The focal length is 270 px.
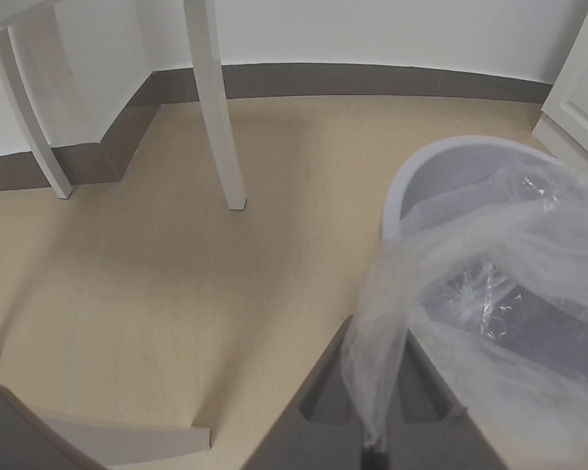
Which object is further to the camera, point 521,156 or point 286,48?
point 286,48

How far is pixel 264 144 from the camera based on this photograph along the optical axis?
55.9 cm

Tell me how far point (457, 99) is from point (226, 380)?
3.008ft

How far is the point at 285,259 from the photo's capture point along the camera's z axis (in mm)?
407

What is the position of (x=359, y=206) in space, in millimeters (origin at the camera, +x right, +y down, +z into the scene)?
(110, -48, 456)

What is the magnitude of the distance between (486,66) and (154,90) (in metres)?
0.96

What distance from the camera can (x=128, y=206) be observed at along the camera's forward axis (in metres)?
0.47

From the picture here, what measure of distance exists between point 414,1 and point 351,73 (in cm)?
25.0

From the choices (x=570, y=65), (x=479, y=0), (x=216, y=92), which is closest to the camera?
(x=216, y=92)

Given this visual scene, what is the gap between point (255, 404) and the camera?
0.30 metres

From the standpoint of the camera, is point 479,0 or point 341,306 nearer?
point 341,306

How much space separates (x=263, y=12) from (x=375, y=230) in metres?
0.54

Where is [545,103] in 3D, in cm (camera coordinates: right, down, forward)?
(68.0, -34.1, 47.6)

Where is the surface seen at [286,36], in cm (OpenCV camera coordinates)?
(-4.2, -46.2, 54.7)

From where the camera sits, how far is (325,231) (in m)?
0.43

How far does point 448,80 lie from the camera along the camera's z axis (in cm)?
63.3

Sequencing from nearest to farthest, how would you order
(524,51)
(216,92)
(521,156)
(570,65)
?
1. (521,156)
2. (216,92)
3. (570,65)
4. (524,51)

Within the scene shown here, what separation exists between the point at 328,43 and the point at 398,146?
0.32 m

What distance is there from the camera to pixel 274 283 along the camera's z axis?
387 mm

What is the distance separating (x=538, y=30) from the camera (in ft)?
1.49

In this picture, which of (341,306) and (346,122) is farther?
(346,122)

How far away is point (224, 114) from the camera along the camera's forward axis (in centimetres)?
32.8

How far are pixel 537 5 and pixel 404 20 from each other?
1.523 ft
